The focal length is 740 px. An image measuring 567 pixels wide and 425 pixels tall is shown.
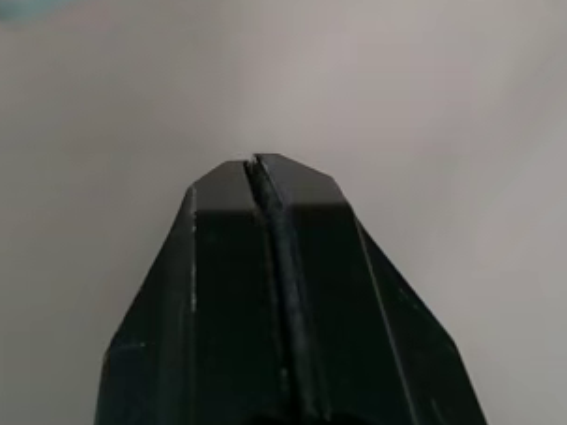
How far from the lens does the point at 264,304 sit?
0.216 ft

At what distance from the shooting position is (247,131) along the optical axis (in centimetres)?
11.0

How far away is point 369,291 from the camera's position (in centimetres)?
6.8

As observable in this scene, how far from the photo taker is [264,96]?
11.4 cm

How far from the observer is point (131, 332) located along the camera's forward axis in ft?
0.219

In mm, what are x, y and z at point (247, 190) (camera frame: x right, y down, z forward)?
(-4, -3, 82)

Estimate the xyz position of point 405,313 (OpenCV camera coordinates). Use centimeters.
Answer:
(1.1, 0.9, 6.9)

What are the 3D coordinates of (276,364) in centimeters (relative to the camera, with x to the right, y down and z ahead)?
(-0.1, 1.2, 6.2)

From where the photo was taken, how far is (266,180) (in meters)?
0.083

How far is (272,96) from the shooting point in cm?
11.4

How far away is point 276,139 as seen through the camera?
0.111 meters

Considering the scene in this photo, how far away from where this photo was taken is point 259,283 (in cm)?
6.7
